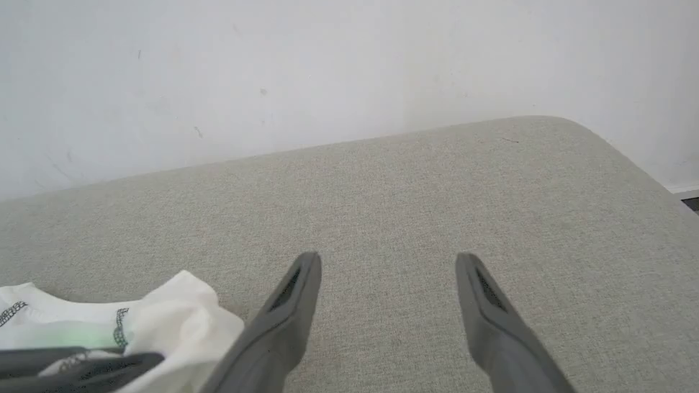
Along the viewing direction, how far away is the spot at pixel 414,160?
a: 14.1cm
b: 40.5cm
c: 23.9cm
d: 68.6cm
b
Am I right that the spot at pixel 613,221 is closer to the camera than the spot at pixel 542,282, or not?
a: No
b: Yes
a
Is the spot at pixel 453,122 in front of the spot at pixel 271,240, as seen from the camera?
a: Yes
b: No
b
Please compare the spot at pixel 605,390 and the spot at pixel 628,268 and say which is nearer to the camera.
a: the spot at pixel 628,268
b: the spot at pixel 605,390
b
Measure the straight-line distance from the spot at pixel 542,282 to the spot at pixel 414,160.
a: 7.7cm
b: 12.6cm
c: 20.7cm
c
